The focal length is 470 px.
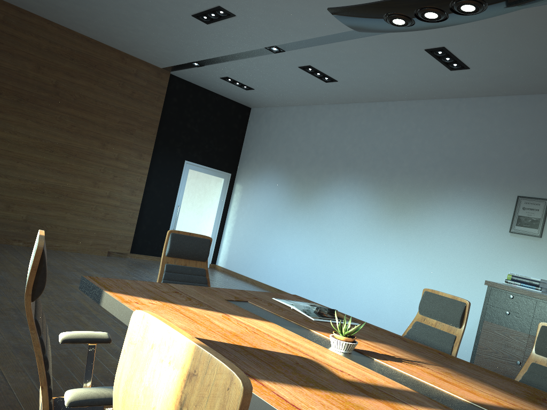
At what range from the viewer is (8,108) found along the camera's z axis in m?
7.48

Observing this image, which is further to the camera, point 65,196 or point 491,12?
point 65,196

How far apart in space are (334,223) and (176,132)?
3.76m

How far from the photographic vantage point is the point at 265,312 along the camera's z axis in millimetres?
2944

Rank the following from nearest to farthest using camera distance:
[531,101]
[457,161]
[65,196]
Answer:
[531,101], [457,161], [65,196]

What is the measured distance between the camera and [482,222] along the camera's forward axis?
6.39 metres

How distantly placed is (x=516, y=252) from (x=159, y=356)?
20.0 ft

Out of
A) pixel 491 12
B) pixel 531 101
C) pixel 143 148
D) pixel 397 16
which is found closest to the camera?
pixel 491 12

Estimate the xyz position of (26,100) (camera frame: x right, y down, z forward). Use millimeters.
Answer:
(-3986, -2046, 7634)

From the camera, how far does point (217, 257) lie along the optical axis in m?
10.7

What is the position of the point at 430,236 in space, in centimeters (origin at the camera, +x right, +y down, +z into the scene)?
(229, 14, 691)

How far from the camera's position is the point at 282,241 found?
9.21 m

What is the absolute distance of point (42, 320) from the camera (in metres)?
1.78

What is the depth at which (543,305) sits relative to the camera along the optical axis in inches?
198

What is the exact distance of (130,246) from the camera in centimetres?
919

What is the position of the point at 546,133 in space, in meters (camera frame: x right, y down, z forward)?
(3.44, -1.18, 5.97)

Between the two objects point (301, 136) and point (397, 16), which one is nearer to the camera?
point (397, 16)

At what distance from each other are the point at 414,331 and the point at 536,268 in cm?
317

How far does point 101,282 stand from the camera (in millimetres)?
2687

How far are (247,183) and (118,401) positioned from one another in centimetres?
942

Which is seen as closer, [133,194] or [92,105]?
[92,105]

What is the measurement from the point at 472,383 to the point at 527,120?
497 centimetres

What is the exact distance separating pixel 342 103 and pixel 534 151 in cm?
354
